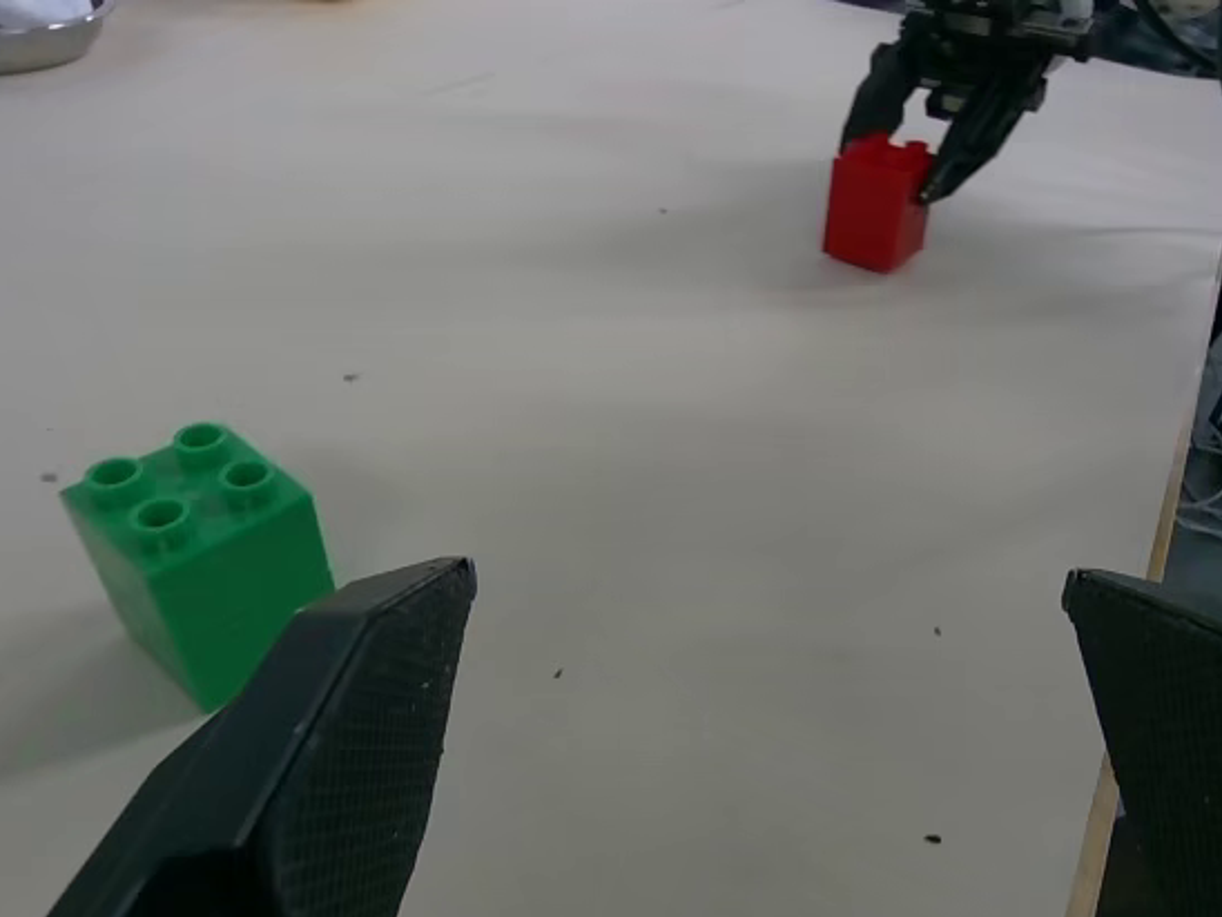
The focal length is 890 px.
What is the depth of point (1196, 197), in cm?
44.5
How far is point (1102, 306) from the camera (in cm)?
33.4
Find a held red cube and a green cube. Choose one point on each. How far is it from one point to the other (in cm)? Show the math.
Held red cube: pixel (879, 204), depth ≈ 33.3 cm
Green cube: pixel (195, 554), depth ≈ 15.0 cm
Difference across the image ≈ 20.1 cm
Depth difference = 33.3 - 15.0 = 18.3 cm
Distance = sqrt(difference across the image^2 + depth difference^2) = sqrt(20.1^2 + 18.3^2) = 27.2 cm
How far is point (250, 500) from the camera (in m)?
0.16
